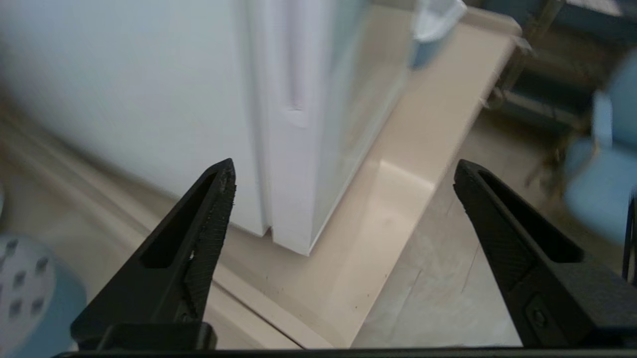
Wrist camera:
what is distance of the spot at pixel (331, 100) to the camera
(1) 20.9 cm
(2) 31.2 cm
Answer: 1
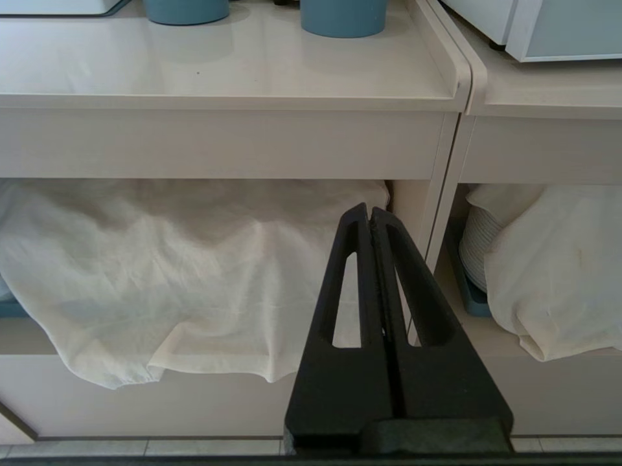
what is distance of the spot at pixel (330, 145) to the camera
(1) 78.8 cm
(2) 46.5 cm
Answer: 2
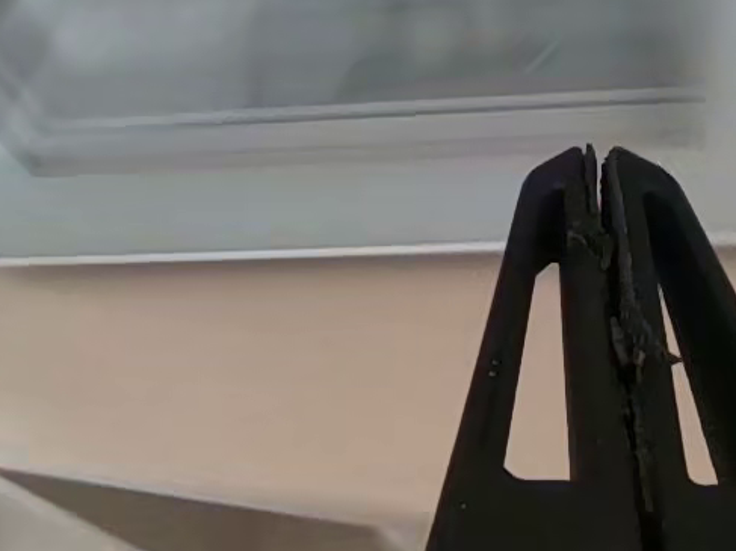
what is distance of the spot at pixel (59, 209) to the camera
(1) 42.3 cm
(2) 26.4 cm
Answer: 1
